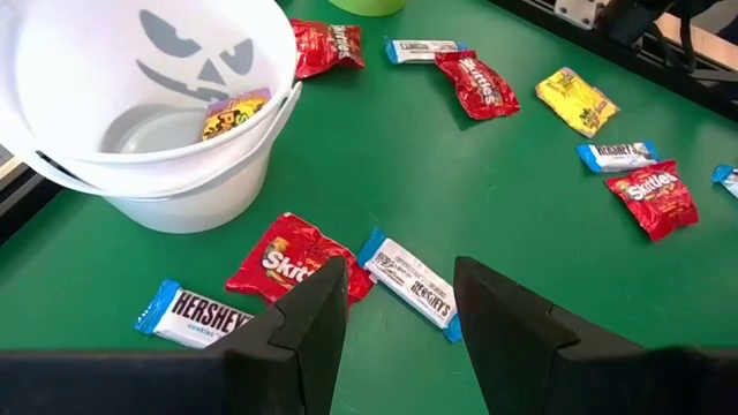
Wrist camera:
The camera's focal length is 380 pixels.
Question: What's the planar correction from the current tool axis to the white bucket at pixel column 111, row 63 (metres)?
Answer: Left 0.181 metres; up 0.063 metres

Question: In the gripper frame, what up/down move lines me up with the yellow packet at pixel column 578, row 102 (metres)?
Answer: Up 0.029 metres

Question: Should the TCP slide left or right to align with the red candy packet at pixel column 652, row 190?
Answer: Right

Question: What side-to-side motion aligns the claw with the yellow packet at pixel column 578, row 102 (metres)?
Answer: Right 0.212 metres

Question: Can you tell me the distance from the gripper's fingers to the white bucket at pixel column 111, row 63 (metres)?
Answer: 0.252 metres

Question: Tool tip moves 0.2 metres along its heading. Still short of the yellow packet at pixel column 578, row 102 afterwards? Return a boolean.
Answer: True

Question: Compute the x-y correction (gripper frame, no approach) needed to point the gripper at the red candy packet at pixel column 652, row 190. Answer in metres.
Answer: Right 0.257 metres; down 0.048 metres

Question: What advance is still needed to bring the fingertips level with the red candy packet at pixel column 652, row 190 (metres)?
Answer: 0.243 metres

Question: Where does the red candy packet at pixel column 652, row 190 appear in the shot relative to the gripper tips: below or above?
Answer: Above

